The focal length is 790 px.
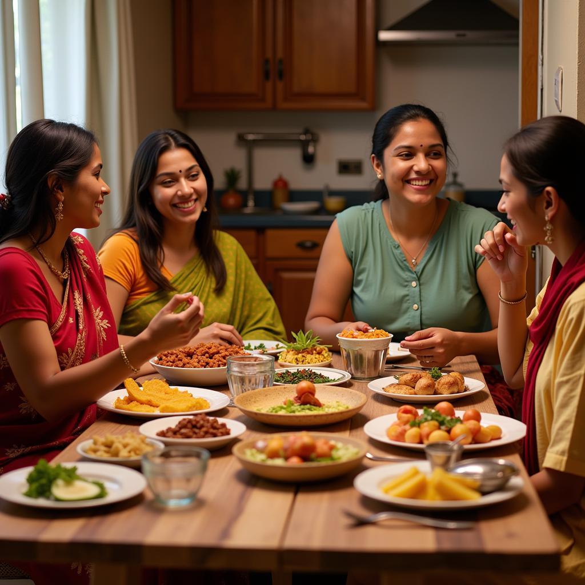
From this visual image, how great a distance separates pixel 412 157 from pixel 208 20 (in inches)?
104

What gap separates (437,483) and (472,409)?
0.48 metres

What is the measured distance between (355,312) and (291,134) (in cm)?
263

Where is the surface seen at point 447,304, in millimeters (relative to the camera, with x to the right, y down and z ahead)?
(472, 37, 2400)

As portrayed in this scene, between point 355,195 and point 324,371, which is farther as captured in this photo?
point 355,195

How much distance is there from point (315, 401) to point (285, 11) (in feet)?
11.8

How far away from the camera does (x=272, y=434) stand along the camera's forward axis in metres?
1.43

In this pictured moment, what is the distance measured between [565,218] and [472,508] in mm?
652

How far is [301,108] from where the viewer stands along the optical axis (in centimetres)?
465

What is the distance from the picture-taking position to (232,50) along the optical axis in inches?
182

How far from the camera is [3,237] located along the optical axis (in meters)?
1.77

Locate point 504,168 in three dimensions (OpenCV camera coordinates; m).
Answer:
(0.42, -0.25, 1.57)

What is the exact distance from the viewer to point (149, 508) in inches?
43.9

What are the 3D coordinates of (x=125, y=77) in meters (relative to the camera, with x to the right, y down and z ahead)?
(-0.74, -0.95, 3.50)

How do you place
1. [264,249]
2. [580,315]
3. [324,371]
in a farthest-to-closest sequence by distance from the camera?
[264,249]
[324,371]
[580,315]

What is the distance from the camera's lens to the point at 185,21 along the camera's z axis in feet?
15.2

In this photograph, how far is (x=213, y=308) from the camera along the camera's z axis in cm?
254

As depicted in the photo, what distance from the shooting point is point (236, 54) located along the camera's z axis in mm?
4633

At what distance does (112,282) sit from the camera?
94.8 inches

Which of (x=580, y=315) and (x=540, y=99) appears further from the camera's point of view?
(x=540, y=99)

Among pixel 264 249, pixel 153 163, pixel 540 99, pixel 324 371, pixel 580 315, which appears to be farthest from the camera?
pixel 264 249

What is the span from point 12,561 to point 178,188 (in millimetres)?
1291

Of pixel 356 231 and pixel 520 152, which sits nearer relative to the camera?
pixel 520 152
